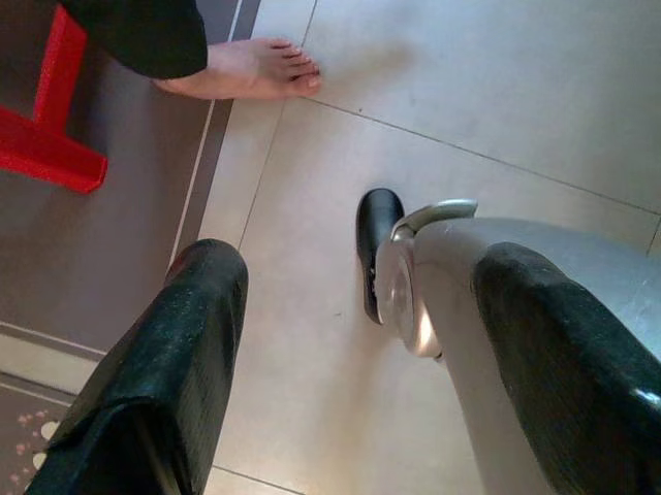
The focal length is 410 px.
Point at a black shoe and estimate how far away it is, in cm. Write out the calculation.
Position in the image: (379, 210)
Endpoints: (363, 292), (385, 189)
Apparent size = √((385 - 363)² + (292 - 189)²) = 105 px
Real size ≈ 16.0 cm
Depth = focal length × real size / apparent size = 410 × 16.0 / 105 = 62.5 cm
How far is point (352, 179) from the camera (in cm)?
62.3
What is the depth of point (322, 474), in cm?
65.4
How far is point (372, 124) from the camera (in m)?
0.617
